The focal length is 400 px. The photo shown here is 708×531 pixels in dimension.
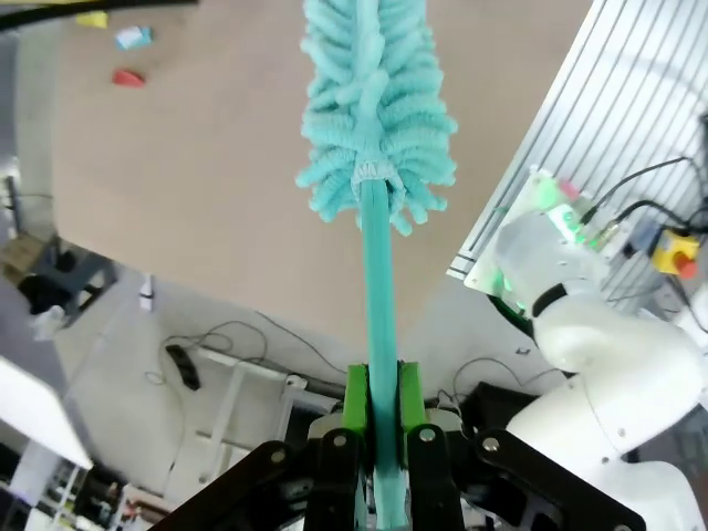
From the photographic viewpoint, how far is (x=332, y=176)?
148 mm

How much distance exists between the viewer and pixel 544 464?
0.088 m

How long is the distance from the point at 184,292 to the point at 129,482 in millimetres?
3518

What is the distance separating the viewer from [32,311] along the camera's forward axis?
1.255 metres

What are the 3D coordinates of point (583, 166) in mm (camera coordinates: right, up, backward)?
(360, 171, -562)

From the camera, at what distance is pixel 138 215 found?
509mm

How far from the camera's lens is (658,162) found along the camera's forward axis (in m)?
0.535

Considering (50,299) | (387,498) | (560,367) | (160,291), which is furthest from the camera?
(160,291)

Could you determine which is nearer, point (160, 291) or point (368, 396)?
point (368, 396)

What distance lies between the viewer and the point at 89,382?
2.437m

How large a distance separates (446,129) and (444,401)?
2.132 metres

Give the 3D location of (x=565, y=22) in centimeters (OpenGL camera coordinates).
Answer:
(22.0, 26.6, -32.8)

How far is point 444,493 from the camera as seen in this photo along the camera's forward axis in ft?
0.268

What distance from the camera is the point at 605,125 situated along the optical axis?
20.40 inches

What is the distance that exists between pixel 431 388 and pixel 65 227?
1.862 m

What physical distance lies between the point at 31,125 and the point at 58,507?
14.380 feet

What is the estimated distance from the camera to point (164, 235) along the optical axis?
1.726ft

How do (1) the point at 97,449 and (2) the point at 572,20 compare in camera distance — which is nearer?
(2) the point at 572,20

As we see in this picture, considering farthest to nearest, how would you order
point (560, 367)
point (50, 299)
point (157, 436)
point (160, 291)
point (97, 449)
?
point (97, 449) → point (157, 436) → point (160, 291) → point (50, 299) → point (560, 367)

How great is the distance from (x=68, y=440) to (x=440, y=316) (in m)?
1.599

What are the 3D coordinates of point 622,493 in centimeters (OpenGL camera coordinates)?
(28.0, -23.5, -31.6)

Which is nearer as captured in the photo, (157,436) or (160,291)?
(160,291)

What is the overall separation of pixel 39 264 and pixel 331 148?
179.0 centimetres
